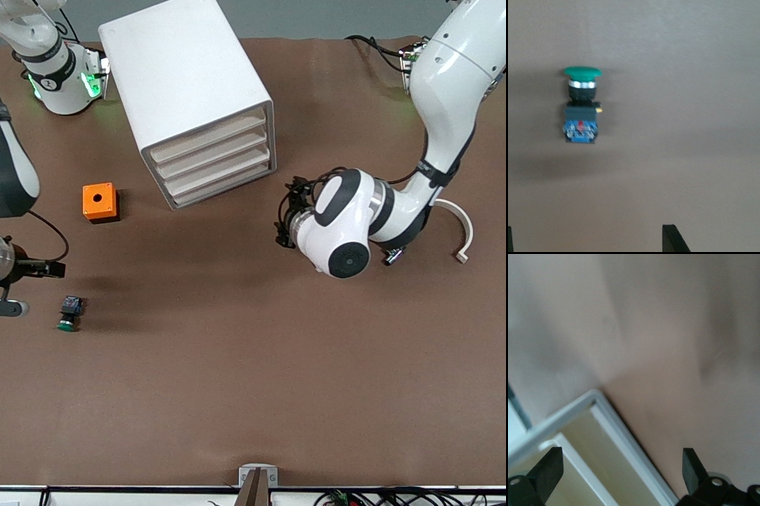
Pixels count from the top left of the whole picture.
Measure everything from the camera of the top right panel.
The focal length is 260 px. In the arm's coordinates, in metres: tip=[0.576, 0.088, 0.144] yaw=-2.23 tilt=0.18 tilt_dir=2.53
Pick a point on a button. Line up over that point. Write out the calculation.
Button: pixel (581, 106)
Where the gripper would land: (592, 150)
Offset right in the image ≈ -0.010 m
Offset up in the image ≈ 0.058 m
Image right, in the arm's axes = (cos(yaw), sin(yaw)) = (cos(-2.23), sin(-2.23)) = (-0.612, -0.790)
Image up, in the arm's axes = (-sin(yaw), cos(yaw)) = (0.790, -0.612)
Move = offset right · image right + offset up · image up = -0.010 · (-0.612, -0.790) + 0.058 · (0.790, -0.612) = (0.052, -0.028) m
Target = tip + move = (0.576, 0.088) + (0.052, -0.028) = (0.628, 0.060) m
Distance to move = √(0.052² + (-0.028)²) = 0.059 m
Lined up before the move (within 0.02 m)? 0.059 ≥ 0.02, so no
